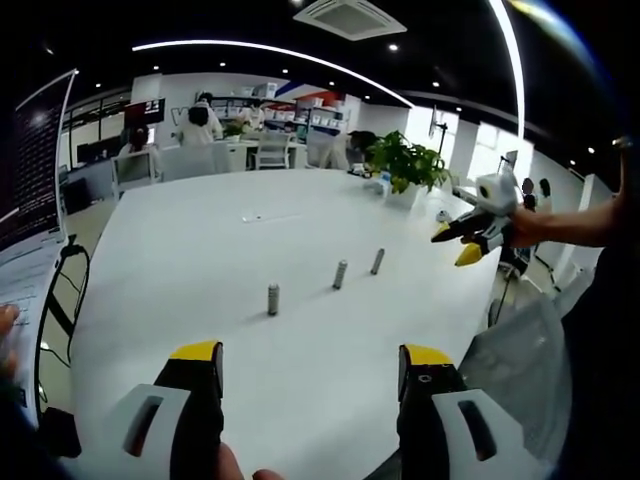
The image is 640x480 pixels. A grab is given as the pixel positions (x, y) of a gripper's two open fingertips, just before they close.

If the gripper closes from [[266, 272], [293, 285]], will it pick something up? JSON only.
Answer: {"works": false, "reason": "misses"}

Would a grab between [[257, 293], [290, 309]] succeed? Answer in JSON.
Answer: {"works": true}

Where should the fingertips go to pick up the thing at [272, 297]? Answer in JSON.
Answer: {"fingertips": [[252, 302], [293, 300]]}

